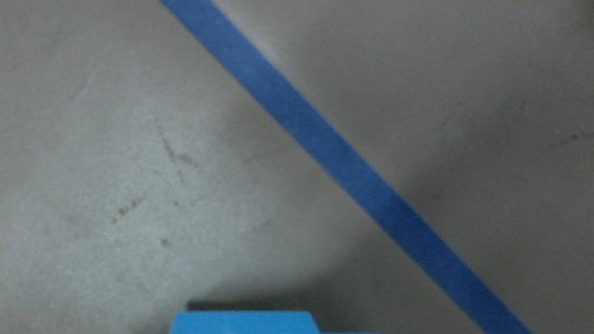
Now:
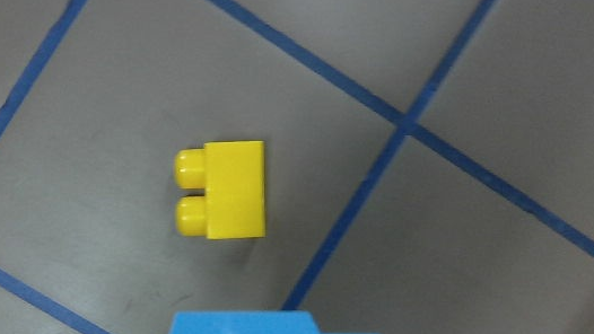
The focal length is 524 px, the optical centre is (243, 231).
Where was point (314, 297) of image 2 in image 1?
out of view
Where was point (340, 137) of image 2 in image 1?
out of view
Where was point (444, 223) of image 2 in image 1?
out of view
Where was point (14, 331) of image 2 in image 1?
[156, 116]
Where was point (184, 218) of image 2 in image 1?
out of view
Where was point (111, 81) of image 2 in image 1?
out of view
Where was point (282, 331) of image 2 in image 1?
moved
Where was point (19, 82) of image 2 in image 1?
out of view
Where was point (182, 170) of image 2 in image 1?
out of view
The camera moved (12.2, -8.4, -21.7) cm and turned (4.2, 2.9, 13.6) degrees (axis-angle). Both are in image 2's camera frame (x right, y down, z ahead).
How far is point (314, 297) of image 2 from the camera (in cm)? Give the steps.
In image 1: out of view, so can't triangulate
Estimated depth ≈ 37.9 cm
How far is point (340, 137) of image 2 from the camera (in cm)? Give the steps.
In image 1: out of view, so can't triangulate
Estimated depth ≈ 37.3 cm
